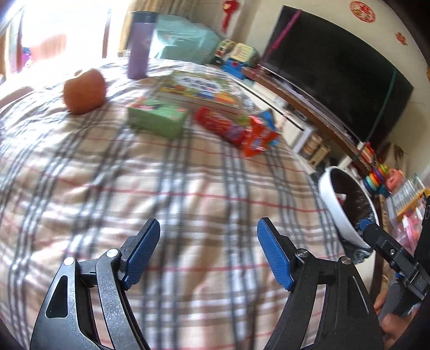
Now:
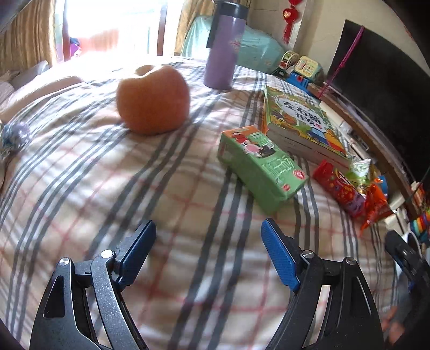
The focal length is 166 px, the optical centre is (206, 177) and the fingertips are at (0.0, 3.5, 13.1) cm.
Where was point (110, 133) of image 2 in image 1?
[59, 116]
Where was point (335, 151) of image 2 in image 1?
[219, 102]
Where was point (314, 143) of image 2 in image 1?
[198, 99]
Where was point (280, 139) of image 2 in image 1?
[166, 100]
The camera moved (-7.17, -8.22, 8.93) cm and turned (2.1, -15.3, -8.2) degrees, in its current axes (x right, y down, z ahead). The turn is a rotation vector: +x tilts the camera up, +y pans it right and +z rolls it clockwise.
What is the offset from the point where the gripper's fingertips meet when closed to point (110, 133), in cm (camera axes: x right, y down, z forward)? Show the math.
Match in image 1: (59, 116)
Lens distortion: too large to triangulate
Estimated depth ≈ 17.1 cm
Right of the camera ≈ -11.6 cm
Down from the camera ≈ -5.3 cm
Offset = (right, down, depth) − fingertips = (-11.6, -5.3, 17.1) − (0.0, 3.5, 13.1) = (-11.6, -8.8, 4.0) cm
Would the fingertips close on that exact spot? no
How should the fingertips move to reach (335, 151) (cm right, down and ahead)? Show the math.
Match in image 1: (219, 102)
Lens distortion: too large to triangulate
Estimated depth ≈ 19.3 cm
Right of the camera ≈ 19.4 cm
Down from the camera ≈ -3.9 cm
Offset = (right, down, depth) − fingertips = (19.4, -3.9, 19.3) − (0.0, 3.5, 13.1) = (19.4, -7.4, 6.2) cm
Would the fingertips close on that exact spot? no
